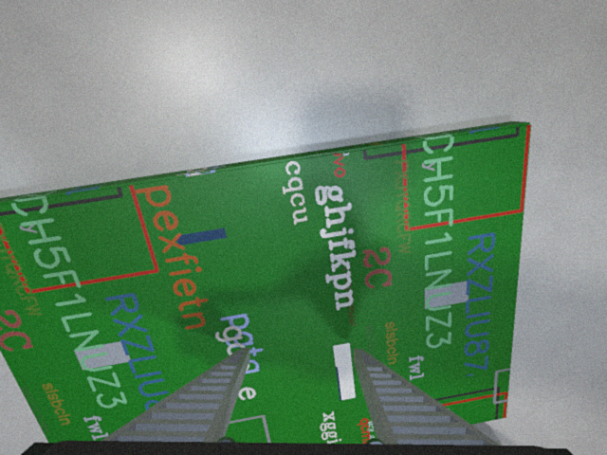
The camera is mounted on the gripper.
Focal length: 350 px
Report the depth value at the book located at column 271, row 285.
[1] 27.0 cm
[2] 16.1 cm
2
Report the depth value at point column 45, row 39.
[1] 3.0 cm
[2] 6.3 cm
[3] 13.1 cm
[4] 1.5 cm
3
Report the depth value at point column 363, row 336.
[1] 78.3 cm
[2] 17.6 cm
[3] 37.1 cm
2
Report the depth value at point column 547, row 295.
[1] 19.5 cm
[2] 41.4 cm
1
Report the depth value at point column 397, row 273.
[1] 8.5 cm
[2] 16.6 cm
2
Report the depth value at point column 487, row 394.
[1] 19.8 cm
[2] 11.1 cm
1
